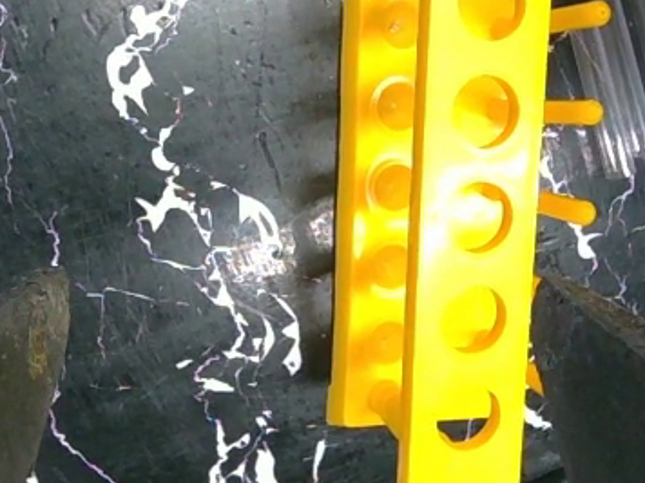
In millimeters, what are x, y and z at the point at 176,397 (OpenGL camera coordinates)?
(-59, -62, -319)

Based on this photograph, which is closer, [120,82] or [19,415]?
[19,415]

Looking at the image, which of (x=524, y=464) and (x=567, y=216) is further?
(x=524, y=464)

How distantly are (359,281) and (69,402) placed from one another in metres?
0.123

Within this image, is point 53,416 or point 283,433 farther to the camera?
point 283,433

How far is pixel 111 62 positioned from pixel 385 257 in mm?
130

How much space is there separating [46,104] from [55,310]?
16.6 cm

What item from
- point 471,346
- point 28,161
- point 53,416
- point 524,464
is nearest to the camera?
point 471,346

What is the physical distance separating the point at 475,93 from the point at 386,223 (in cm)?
8.5

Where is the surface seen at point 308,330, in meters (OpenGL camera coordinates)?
(-0.006, -0.036, -0.328)

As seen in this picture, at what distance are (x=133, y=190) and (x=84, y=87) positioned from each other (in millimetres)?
43

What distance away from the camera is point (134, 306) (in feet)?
1.012

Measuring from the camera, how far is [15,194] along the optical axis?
29.0 centimetres

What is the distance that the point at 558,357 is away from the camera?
13.6cm

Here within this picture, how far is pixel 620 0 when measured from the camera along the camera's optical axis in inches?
12.91

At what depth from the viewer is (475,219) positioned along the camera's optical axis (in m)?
0.243

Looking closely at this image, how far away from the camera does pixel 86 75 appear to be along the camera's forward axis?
0.288m

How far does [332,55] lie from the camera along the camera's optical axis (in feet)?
1.014

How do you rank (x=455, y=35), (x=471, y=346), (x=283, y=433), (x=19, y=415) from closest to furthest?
1. (x=19, y=415)
2. (x=455, y=35)
3. (x=471, y=346)
4. (x=283, y=433)

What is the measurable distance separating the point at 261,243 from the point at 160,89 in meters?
0.073

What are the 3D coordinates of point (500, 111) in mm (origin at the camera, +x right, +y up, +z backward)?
(54, 40, -239)

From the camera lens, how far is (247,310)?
12.59 inches

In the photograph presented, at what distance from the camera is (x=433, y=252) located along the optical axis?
23.6cm
